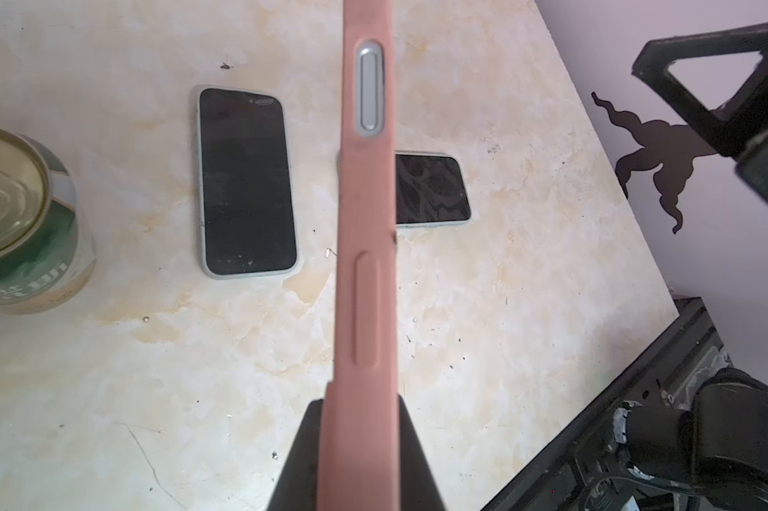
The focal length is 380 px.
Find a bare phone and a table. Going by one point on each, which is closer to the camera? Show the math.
Bare phone: pixel (429, 189), depth ≈ 39.5 cm
Table: pixel (39, 2), depth ≈ 28.2 cm
Compare the depths: 28.2 < 39.5
Closer: table
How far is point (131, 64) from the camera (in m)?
0.30
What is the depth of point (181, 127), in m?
0.30
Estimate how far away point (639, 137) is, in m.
0.63
